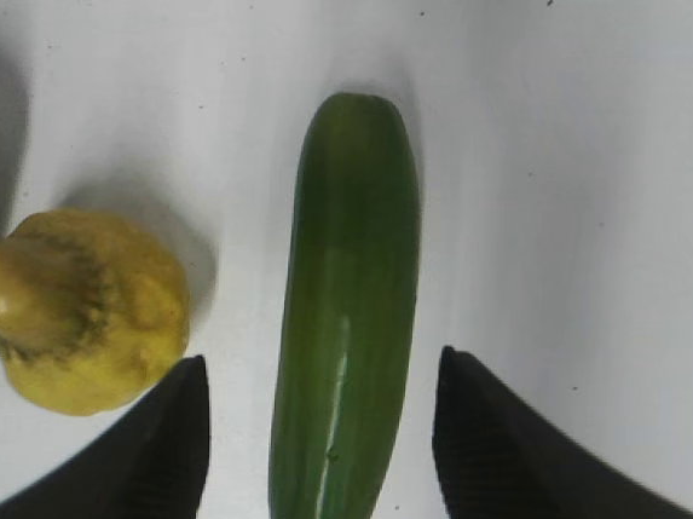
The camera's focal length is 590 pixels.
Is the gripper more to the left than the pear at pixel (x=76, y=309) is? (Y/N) N
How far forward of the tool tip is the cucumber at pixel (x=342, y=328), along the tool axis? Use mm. 71 mm
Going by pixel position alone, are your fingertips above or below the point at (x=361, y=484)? above
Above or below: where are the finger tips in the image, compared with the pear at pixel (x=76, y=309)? below
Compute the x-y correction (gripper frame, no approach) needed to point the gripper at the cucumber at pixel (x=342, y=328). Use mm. right by 8 mm / down by 26 mm
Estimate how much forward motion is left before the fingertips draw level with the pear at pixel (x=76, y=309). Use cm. 5.7 cm
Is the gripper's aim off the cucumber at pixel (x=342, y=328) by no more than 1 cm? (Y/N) N
